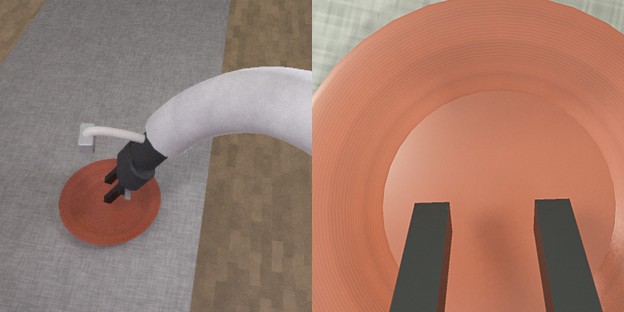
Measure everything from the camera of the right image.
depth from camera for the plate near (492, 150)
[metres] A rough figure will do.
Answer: That's 0.19 m.
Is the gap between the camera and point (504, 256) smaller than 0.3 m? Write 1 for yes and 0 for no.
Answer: 1
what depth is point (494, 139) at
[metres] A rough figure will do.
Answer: It's about 0.19 m away.
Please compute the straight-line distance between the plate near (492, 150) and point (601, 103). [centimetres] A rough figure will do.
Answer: approx 6 cm
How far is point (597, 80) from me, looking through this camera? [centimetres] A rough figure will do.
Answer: About 18 cm.
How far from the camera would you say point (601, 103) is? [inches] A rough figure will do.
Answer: Its depth is about 7 in.
